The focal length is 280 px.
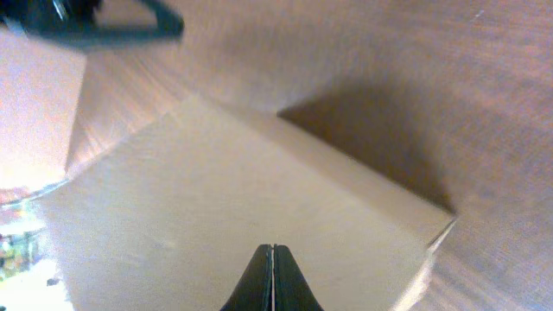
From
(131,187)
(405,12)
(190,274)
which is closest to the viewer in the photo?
(190,274)

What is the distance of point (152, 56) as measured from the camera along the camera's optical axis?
49.3cm

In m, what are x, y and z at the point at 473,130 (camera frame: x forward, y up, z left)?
(0.193, 0.017, -0.139)

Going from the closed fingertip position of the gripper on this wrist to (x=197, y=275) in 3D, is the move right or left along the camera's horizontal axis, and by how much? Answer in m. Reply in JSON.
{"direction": "left", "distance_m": 0.041}

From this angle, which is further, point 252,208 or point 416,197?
point 416,197

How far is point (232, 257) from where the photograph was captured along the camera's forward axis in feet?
0.500

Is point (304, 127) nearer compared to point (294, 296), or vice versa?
point (294, 296)

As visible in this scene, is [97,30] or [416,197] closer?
[97,30]

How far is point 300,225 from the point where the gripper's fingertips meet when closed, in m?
0.059

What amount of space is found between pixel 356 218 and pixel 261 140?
0.262 feet

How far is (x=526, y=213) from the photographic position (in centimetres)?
17.4

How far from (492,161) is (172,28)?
231mm

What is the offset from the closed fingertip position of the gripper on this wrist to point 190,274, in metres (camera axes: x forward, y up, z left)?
(0.058, -0.031, 0.045)

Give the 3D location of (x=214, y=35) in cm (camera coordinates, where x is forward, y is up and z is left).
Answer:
(38.5, 16.3, 8.2)

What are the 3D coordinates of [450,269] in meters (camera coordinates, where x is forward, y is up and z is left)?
(0.198, -0.082, -0.126)

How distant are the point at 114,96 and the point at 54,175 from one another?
0.385 meters

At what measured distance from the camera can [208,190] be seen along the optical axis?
17.8 cm

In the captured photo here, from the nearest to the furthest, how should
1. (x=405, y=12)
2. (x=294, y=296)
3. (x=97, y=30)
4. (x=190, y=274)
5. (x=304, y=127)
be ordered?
1. (x=294, y=296)
2. (x=190, y=274)
3. (x=97, y=30)
4. (x=405, y=12)
5. (x=304, y=127)

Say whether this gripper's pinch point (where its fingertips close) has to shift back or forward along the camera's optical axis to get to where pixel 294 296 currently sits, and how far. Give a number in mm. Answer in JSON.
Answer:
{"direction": "back", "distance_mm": 34}

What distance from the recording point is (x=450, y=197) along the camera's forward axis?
200 mm

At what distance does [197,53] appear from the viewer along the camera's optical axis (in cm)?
40.8

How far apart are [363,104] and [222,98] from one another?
0.633ft

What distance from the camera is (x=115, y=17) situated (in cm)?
60.3

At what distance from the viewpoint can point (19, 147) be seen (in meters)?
0.700

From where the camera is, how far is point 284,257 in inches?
3.15

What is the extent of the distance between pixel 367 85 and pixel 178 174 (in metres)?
0.172

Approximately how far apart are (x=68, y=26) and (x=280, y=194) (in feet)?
0.537
